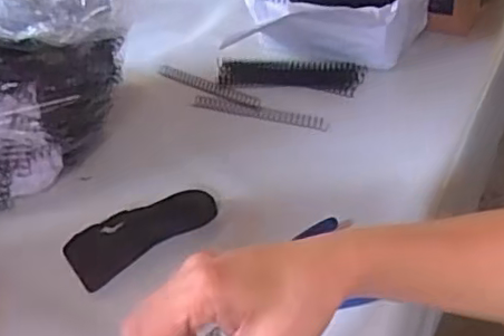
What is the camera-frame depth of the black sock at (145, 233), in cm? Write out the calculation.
Edges: (73, 271), (206, 191)
True size across the line of sight ≈ 12.7 cm
Size in the image = √((206 - 73)² + (271 - 191)²) = 155 px
Focal length ≈ 650 px
Depth = focal length · true size / size in the image = 650 · 12.7 / 155 = 53.3 cm
